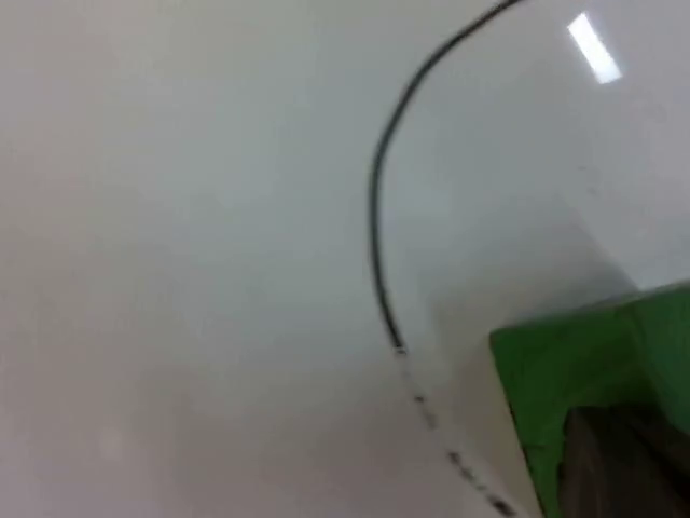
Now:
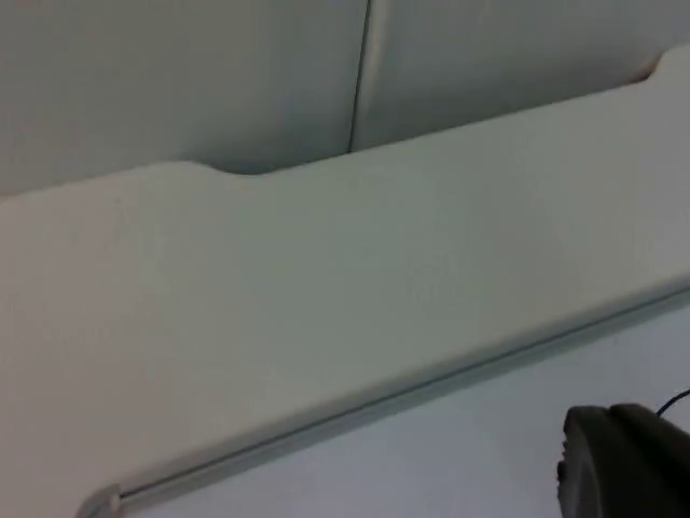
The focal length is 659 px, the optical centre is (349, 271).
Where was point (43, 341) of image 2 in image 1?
out of view
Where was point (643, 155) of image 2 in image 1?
out of view
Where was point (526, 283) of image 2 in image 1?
out of view
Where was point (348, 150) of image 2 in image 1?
out of view
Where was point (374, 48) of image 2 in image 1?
out of view
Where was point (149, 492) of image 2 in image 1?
out of view
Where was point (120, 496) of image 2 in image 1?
out of view
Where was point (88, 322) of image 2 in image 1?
out of view
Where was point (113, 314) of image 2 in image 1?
out of view
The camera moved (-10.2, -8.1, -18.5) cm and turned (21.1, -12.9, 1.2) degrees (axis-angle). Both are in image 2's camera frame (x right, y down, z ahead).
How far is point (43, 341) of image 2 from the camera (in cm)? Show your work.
In image 1: out of view, so can't triangulate
Estimated depth ≈ 37.2 cm
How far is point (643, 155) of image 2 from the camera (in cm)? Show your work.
In image 1: out of view, so can't triangulate
Estimated depth ≈ 49.8 cm
